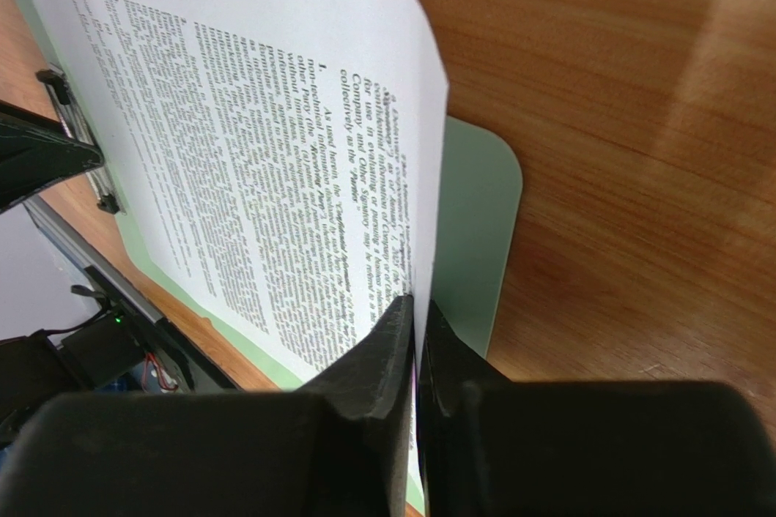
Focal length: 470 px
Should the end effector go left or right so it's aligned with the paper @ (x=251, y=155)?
left
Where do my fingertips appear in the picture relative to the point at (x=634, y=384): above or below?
above
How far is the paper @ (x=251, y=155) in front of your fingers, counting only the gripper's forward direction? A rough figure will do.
approximately 6 cm
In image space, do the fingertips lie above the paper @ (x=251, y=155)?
no
